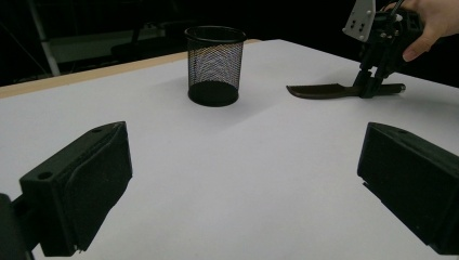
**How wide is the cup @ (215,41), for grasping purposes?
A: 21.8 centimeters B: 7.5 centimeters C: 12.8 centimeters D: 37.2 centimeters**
B

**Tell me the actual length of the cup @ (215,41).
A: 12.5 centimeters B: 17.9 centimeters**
A

